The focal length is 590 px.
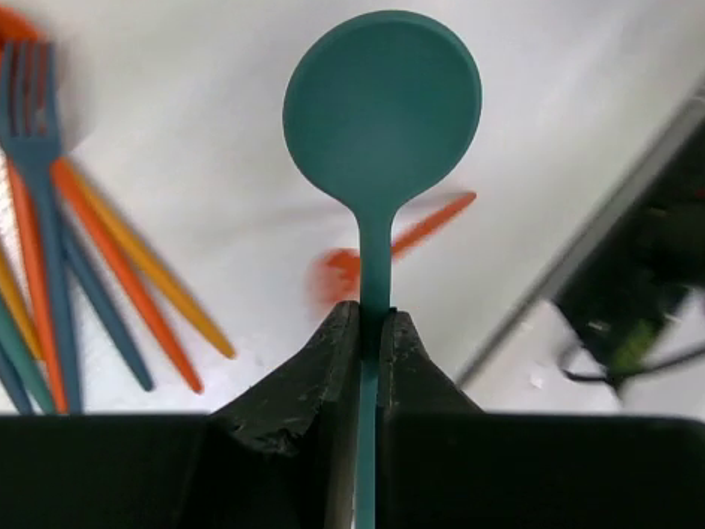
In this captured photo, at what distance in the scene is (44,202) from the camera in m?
0.252

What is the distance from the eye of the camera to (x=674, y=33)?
1.329 ft

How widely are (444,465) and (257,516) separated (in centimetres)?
3.0

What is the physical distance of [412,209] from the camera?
342 millimetres

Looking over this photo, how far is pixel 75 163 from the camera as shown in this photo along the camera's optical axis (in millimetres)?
269

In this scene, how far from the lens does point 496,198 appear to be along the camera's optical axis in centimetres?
36.6

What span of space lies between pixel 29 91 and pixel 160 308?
112 mm

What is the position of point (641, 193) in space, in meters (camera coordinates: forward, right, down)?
(0.407, 0.209, -0.051)

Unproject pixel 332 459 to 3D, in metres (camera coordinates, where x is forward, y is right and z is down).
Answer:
(0.090, -0.003, 0.030)

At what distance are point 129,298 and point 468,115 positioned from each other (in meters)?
0.210

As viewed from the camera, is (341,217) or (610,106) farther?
(610,106)

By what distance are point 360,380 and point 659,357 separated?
1.342 ft

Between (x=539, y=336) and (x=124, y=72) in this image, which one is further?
(x=539, y=336)

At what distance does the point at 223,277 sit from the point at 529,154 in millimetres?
206

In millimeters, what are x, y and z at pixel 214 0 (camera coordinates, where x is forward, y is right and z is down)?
(280, -65, -125)

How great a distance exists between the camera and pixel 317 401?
86mm

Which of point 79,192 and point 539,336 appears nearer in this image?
point 79,192

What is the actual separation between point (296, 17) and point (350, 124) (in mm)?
200

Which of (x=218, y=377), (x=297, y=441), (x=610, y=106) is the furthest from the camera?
(x=610, y=106)

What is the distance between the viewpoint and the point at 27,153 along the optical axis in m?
0.238

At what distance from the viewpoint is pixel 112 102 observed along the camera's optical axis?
0.270 m

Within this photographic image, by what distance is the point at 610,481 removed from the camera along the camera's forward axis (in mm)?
31

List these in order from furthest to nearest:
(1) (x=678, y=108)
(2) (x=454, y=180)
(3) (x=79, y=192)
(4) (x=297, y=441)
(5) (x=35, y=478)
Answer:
(1) (x=678, y=108) > (2) (x=454, y=180) > (3) (x=79, y=192) > (4) (x=297, y=441) > (5) (x=35, y=478)
